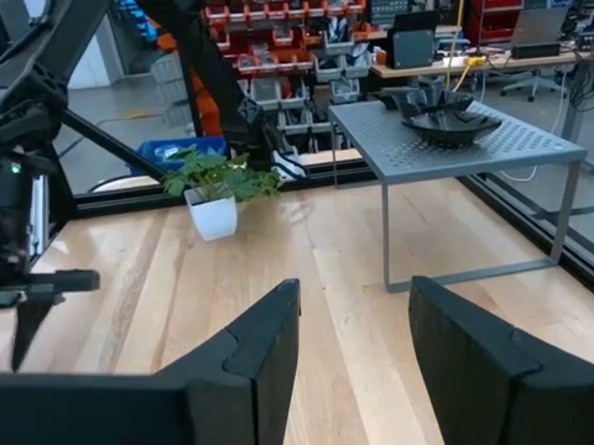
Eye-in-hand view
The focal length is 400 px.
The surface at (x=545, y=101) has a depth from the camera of one hundred forty-eight inches.
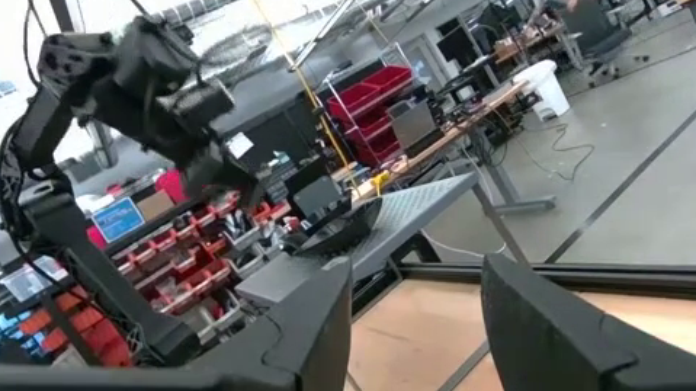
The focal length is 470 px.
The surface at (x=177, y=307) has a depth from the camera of eighty-eight inches.
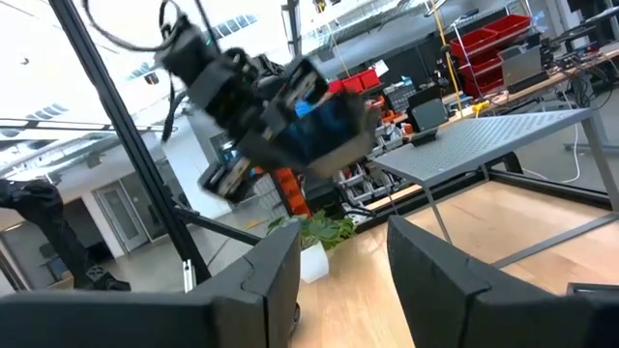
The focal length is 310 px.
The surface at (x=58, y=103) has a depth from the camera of one hundred forty-five inches.
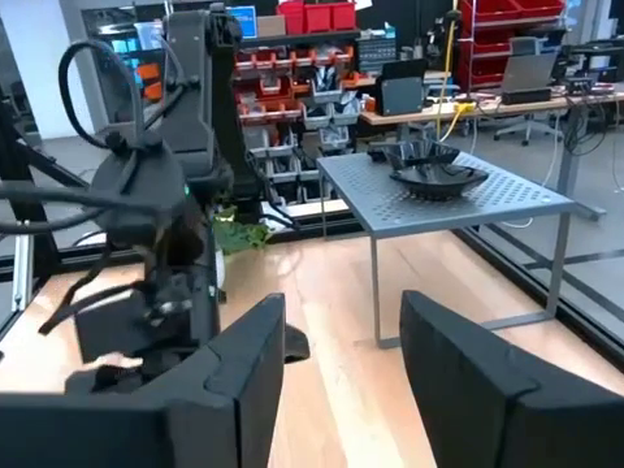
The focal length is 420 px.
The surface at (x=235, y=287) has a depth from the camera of twenty-six inches.
